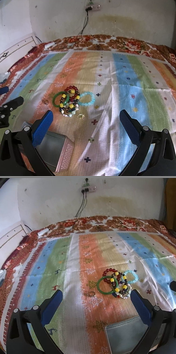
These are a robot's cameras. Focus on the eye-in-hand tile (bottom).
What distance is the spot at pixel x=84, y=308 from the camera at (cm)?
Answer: 22.3 centimetres.
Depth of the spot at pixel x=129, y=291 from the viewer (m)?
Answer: 0.243 metres.
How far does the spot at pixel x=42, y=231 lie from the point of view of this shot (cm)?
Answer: 82.0 centimetres.
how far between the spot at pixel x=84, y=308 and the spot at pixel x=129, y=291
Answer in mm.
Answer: 159 millimetres.
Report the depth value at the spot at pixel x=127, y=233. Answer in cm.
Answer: 62.8 centimetres.
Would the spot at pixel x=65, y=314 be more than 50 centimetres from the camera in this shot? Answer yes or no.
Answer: No.
